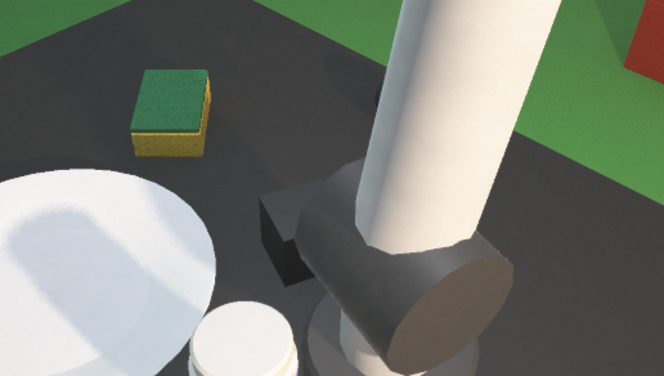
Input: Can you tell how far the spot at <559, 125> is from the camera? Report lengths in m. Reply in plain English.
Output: The estimated depth of the spot at <559, 125> from the camera is 1.970 m.
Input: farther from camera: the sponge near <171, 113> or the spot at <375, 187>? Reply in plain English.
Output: Depth comparison of the sponge near <171, 113> and the spot at <375, 187>: the farther is the sponge near <171, 113>.
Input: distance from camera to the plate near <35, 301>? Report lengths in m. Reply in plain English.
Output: From where the picture was taken, the plate near <35, 301> is about 0.593 m away.
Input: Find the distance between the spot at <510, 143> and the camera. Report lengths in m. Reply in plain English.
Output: The spot at <510, 143> is at a depth of 0.758 m.
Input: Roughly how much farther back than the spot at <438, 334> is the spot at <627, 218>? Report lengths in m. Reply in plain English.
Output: With the spot at <438, 334> set to zero depth, the spot at <627, 218> sits at 0.231 m.
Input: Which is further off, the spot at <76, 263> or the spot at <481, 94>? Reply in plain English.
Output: From the camera's viewpoint, the farther of the spot at <76, 263> and the spot at <481, 94> is the spot at <76, 263>.
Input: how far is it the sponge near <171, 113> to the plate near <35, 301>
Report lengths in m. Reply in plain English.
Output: Straight-line distance, the sponge near <171, 113> to the plate near <35, 301>: 0.219 m.
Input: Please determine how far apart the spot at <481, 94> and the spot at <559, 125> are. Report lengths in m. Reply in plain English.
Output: From the spot at <481, 94> to the spot at <559, 125> it is 1.701 m.
